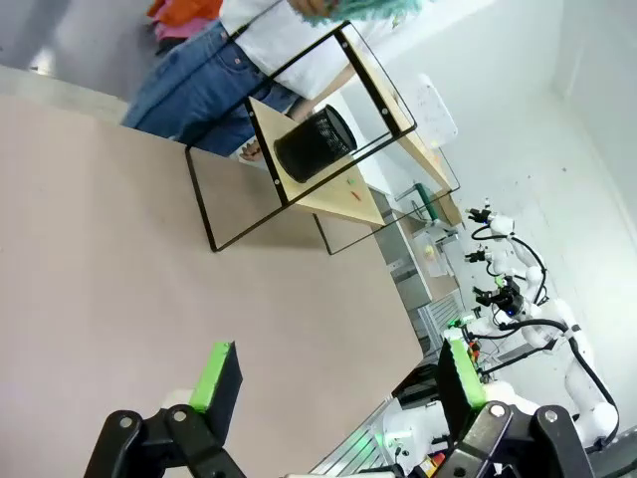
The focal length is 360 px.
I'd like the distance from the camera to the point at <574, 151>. 2.968 metres
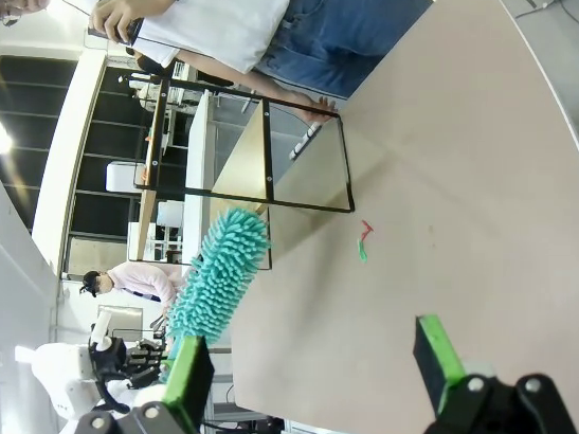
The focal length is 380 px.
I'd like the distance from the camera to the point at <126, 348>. 0.718 metres
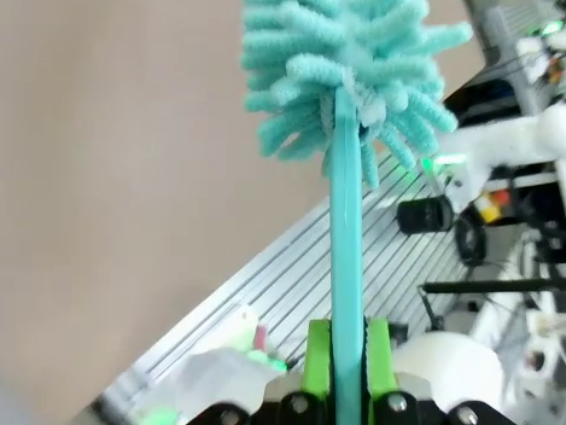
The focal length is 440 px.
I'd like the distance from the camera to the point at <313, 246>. 0.760 metres
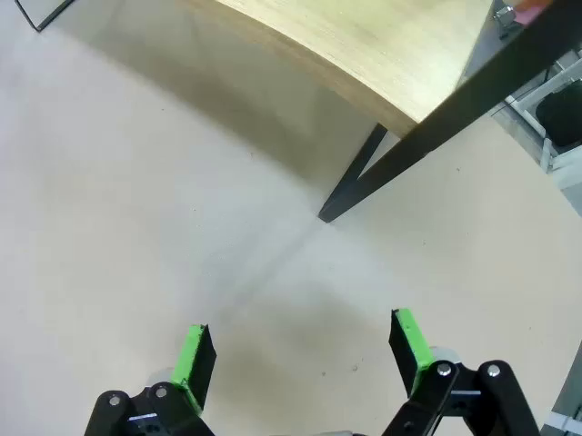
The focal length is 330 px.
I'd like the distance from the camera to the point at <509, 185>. 0.297 metres
